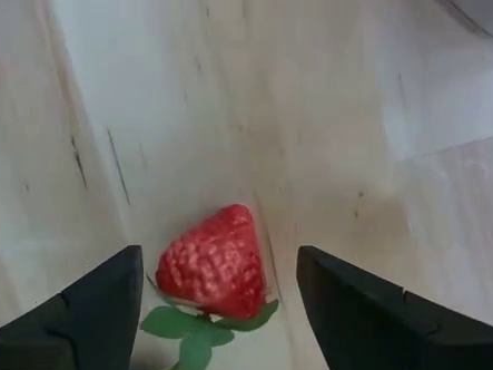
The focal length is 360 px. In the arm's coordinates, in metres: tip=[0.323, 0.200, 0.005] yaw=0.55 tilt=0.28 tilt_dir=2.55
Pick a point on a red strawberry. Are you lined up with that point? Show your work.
Red strawberry: at (210, 269)
Spot straight below the gripper: (230, 259)
Offset right in the image ≈ -0.005 m
Offset up in the image ≈ 0.002 m
Image right, in the arm's axes = (cos(yaw), sin(yaw)) = (cos(0.55), sin(0.55)) = (0.853, 0.523)
Image up, in the arm's axes = (-sin(yaw), cos(yaw)) = (-0.523, 0.853)
Move = offset right · image right + offset up · image up = -0.005 · (0.853, 0.523) + 0.002 · (-0.523, 0.853) = (-0.005, -0.001) m
Target = tip + move = (0.323, 0.200) + (-0.005, -0.001) = (0.318, 0.199) m
Length of the move = √((-0.005)² + (-0.001)²) = 0.005 m
Lined up (within 0.02 m)? 0.005 < 0.02, so yes
